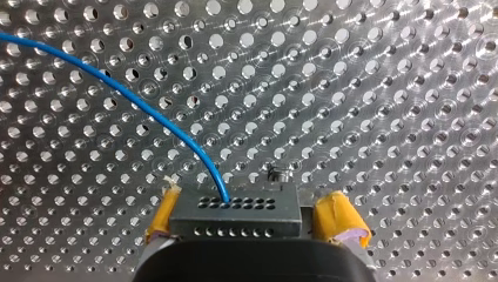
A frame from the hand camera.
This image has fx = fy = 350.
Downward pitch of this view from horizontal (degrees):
68 deg
